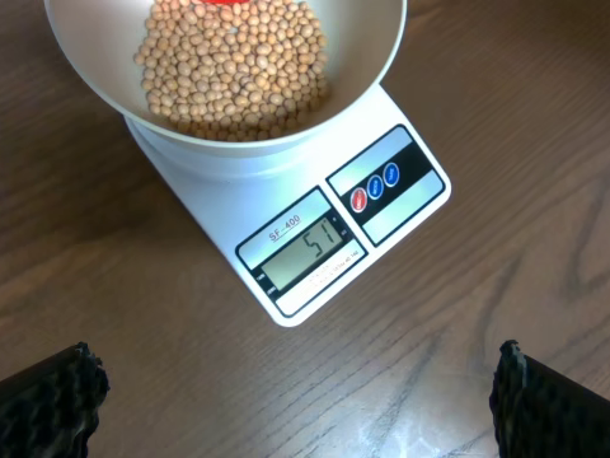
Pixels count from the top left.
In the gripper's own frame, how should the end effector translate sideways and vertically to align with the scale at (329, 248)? 2 centimeters right, then 5 centimeters down
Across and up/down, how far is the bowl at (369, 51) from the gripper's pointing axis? 4 centimeters right, then 6 centimeters up
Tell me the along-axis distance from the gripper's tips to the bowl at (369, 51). Around 17 centimeters
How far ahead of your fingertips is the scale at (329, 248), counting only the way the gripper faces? Around 16 centimeters
